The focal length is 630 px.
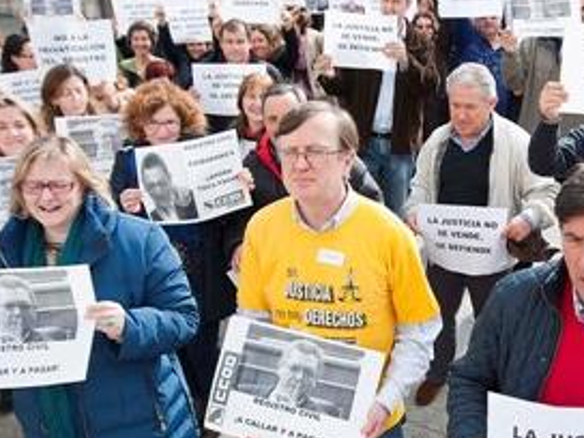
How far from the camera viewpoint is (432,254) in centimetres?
350

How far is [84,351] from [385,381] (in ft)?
3.45

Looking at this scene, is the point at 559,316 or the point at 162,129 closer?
the point at 559,316

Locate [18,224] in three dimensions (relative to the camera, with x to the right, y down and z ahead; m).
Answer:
(-1.01, 0.02, 2.49)

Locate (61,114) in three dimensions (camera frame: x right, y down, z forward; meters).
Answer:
(-1.52, -0.69, 4.43)

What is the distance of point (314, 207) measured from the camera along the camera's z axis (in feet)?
7.26

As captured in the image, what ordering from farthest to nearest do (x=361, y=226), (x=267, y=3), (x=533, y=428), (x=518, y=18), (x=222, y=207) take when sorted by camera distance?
(x=267, y=3) → (x=518, y=18) → (x=222, y=207) → (x=361, y=226) → (x=533, y=428)

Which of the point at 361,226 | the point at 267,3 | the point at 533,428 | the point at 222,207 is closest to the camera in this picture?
the point at 533,428

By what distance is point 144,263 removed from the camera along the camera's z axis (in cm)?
245

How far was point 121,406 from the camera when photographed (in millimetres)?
2454

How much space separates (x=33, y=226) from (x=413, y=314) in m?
1.46

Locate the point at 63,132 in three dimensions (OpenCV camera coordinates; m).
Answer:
(-1.37, -0.53, 4.04)

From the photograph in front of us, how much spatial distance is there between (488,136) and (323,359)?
1862mm

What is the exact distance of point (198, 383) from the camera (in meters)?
3.94

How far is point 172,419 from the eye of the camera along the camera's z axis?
8.44 ft

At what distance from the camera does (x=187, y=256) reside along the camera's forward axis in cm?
370

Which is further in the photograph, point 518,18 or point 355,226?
point 518,18

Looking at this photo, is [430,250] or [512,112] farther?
[512,112]

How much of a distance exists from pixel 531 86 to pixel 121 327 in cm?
459

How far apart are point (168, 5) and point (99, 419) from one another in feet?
16.6

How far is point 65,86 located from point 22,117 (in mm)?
876

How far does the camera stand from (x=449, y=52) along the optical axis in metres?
6.39

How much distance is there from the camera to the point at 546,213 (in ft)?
10.5
